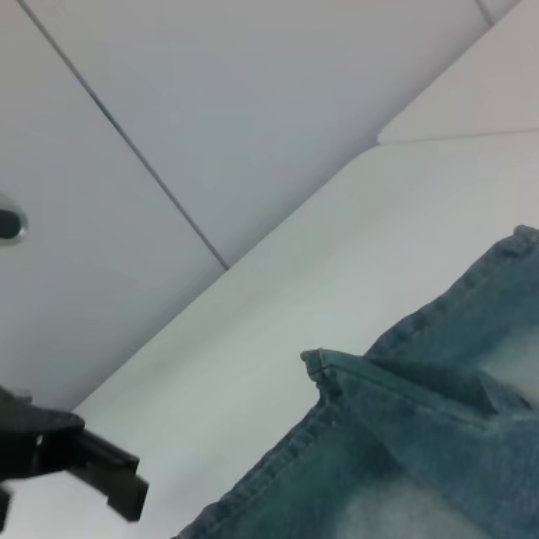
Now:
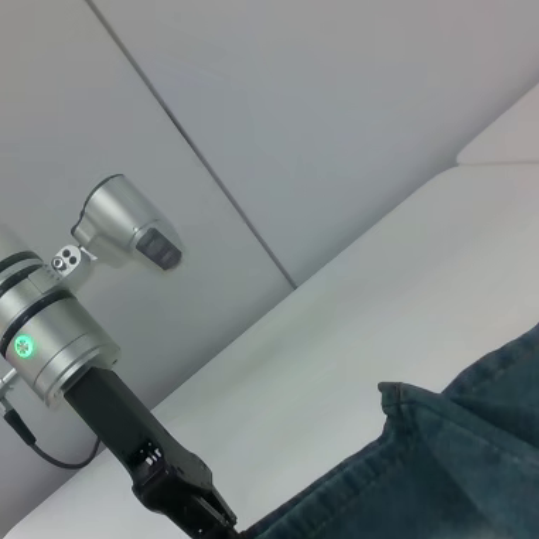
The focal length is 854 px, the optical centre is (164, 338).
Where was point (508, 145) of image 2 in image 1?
[424, 123]
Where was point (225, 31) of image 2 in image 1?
[149, 18]
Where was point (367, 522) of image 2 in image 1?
[298, 480]
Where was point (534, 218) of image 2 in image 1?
[448, 190]
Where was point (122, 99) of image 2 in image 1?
[49, 87]
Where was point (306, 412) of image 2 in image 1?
[240, 384]
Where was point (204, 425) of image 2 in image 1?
[143, 404]
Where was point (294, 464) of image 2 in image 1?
[230, 433]
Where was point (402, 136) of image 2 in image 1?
[324, 118]
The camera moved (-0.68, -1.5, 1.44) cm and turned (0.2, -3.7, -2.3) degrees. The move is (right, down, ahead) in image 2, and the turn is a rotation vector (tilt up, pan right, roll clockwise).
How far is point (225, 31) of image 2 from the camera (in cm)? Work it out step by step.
Same point in image 1: (149, 18)
Lens distortion: small
With the camera's turn undone = (149, 18) rotated by (-0.2, 3.7, 2.3) degrees = (217, 22)
Parallax in y = 22 - 31 = -9 px, too small to triangulate
Estimated depth: about 80.9 cm
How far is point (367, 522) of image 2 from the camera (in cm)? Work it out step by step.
Same point in image 1: (298, 480)
Lens distortion: small
With the camera's turn undone = (298, 480) rotated by (-0.2, 3.7, 2.3) degrees = (349, 491)
Parallax in y = 491 - 522 = -31 px
Pixels from centre = 491 - 338 = 153 px
Depth = (focal length * move down - pixels from centre * move ahead) / parallax = (854 * (-1.5) - 153 * 1.44) / (-31) = (-1281 - 220.32) / (-31) = -1501.32 / (-31) = 48.4 cm
